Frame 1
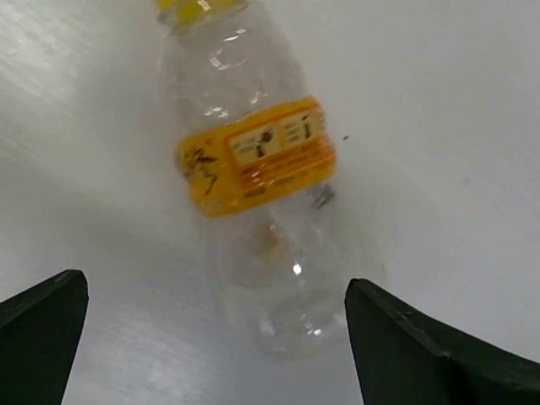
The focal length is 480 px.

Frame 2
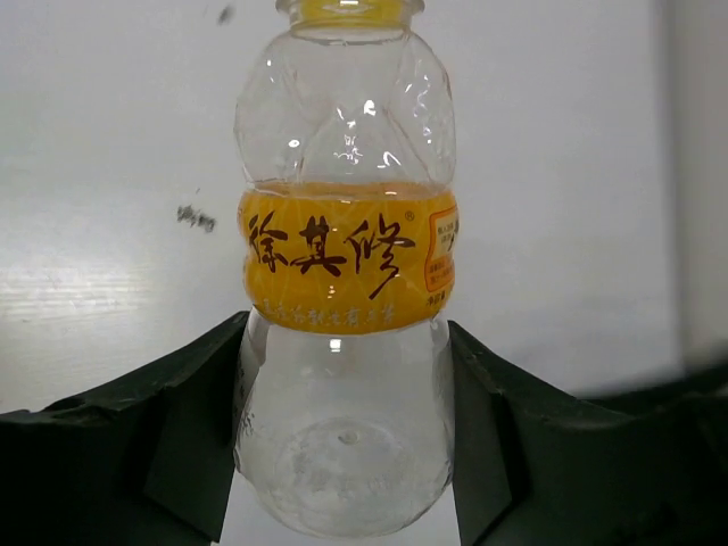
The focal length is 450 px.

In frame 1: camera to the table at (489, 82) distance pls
0.237 m
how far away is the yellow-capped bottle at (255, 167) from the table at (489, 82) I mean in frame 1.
0.143 m
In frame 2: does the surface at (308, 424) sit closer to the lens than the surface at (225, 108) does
Yes
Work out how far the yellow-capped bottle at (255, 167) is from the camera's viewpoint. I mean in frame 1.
0.155 m
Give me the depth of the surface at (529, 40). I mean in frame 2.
0.480 m
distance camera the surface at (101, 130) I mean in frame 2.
0.325 m
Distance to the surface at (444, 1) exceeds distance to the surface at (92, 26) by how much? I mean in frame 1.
0.043 m
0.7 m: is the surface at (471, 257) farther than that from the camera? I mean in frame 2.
No
